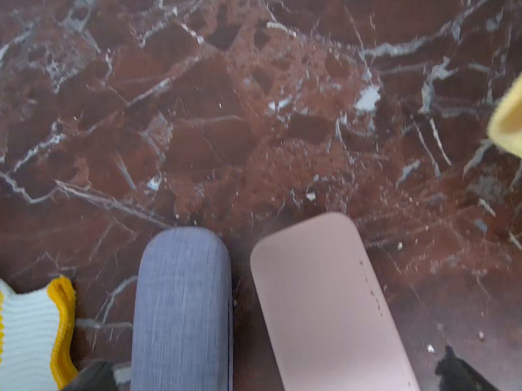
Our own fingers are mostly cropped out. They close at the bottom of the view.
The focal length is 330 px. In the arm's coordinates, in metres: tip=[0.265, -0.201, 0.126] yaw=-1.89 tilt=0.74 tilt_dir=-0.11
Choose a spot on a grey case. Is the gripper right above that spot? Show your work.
Grey case: at (180, 356)
Going straight down, the gripper lands at: (307, 332)
Error right in the image ≈ -0.072 m
Error up in the image ≈ -0.012 m
Image right, in the arm's axes = (cos(yaw), sin(yaw)) = (cos(-1.89), sin(-1.89)) = (-0.314, -0.949)
Image up, in the arm's axes = (-sin(yaw), cos(yaw)) = (0.949, -0.314)
Move = error right · image right + error up · image up = -0.072 · (-0.314, -0.949) + (-0.012) · (0.949, -0.314) = (0.011, 0.072) m
Target = tip + move = (0.265, -0.201) + (0.011, 0.072) = (0.276, -0.129) m
Distance to move = √(0.011² + 0.072²) = 0.073 m
Lined up (within 0.02 m)? 0.073 ≥ 0.02, so no
